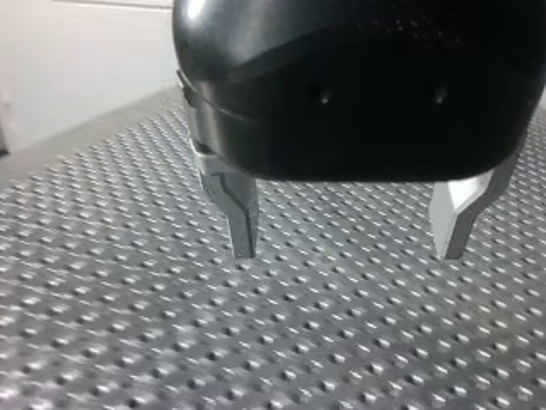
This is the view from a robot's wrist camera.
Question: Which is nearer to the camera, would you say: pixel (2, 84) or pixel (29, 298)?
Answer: pixel (29, 298)

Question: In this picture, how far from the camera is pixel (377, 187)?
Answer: about 45.7 centimeters

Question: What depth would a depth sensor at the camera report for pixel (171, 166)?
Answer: about 49.2 centimeters

